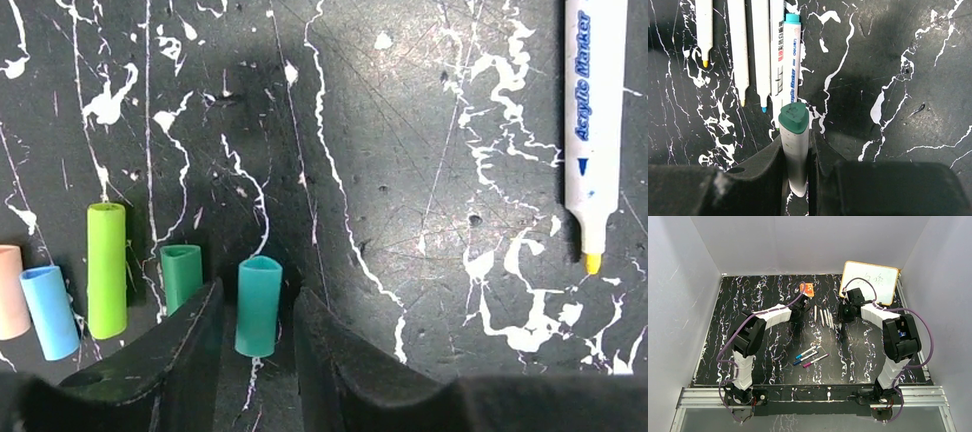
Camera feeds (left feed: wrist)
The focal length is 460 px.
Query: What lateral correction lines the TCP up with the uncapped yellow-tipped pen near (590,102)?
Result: 8.8 centimetres to the right
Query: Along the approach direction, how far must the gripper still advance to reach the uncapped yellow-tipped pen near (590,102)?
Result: 2.2 centimetres
